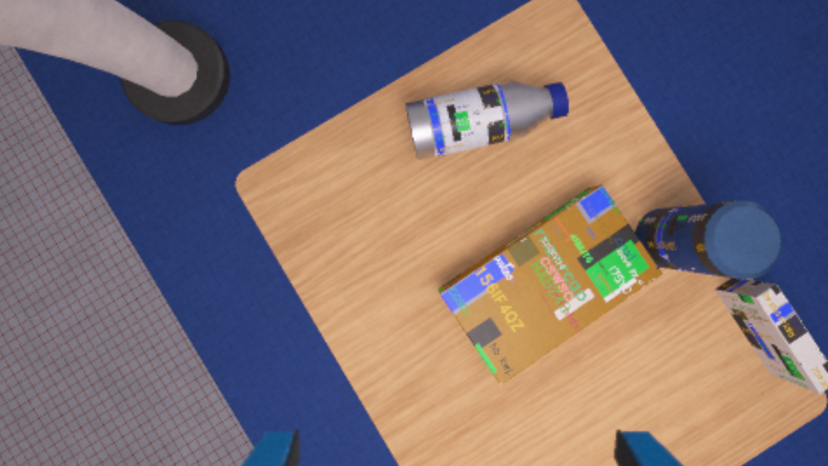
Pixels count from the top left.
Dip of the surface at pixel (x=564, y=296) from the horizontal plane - 0°
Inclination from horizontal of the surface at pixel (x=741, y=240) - 0°
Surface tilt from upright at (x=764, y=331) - 0°
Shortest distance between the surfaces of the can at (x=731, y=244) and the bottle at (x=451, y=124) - 4.4 inches
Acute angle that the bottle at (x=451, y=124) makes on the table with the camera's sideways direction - 13°
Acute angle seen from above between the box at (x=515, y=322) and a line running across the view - 33°
